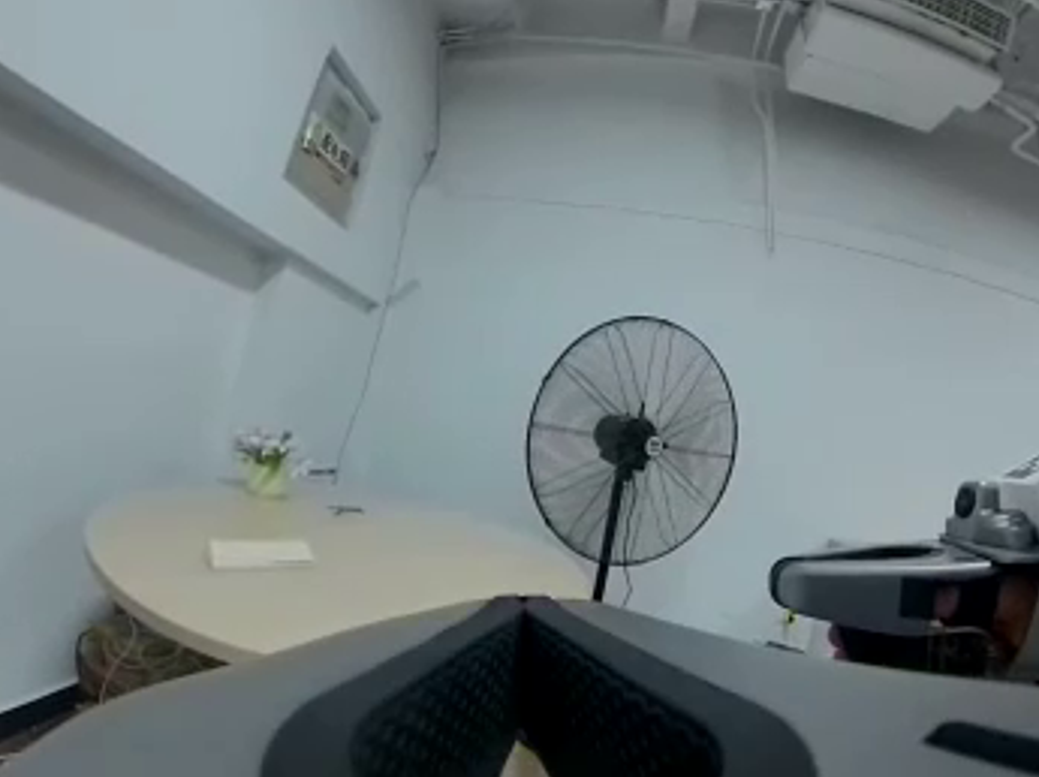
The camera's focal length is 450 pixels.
Can you estimate how wide the fan located at (630, 423) actually is, in metres? Leave out the unit. -> 0.70
What is the depth value of the fan located at (630, 423), in metres? Leave out the unit. -> 1.42
